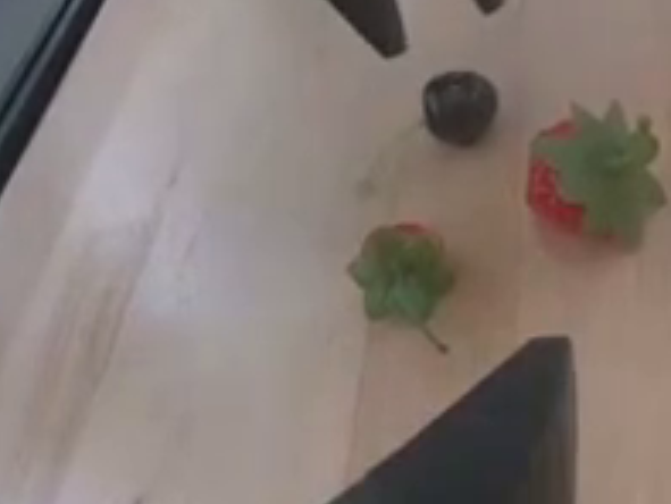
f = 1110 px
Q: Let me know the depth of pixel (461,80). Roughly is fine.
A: Around 36 centimeters.
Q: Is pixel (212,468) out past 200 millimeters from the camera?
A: Yes.
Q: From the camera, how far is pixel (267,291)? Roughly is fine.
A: Around 36 centimeters.
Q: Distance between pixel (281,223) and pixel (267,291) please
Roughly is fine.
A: Around 3 centimeters.
